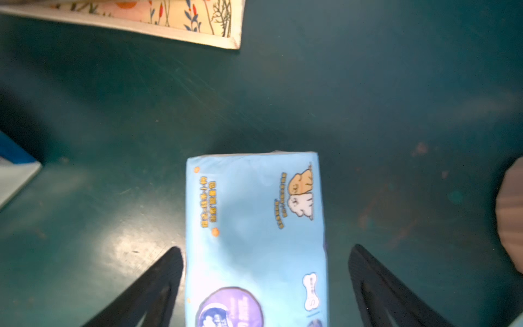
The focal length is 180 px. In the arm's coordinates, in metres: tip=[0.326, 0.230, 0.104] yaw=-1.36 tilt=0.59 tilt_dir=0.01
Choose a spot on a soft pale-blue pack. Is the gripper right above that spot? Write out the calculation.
Soft pale-blue pack: at (255, 226)
Spot straight below the gripper: (257, 246)
Gap right in the image ≈ -0.001 m
Gap up in the image ≈ 0.011 m
Image right, in the arm's axes = (cos(yaw), sin(yaw)) = (cos(-1.36), sin(-1.36)) = (0.209, -0.978)
Image up, in the arm's axes = (-sin(yaw), cos(yaw)) = (0.978, 0.209)
Move = gap right × image right + gap up × image up = -0.001 × (0.209, -0.978) + 0.011 × (0.978, 0.209) = (0.011, 0.003) m
Target = tip + move = (0.326, 0.230) + (0.011, 0.003) = (0.337, 0.233) m
Distance to move = √(0.011² + 0.003²) = 0.011 m
Lined up (within 0.02 m)? 0.011 < 0.02, so yes
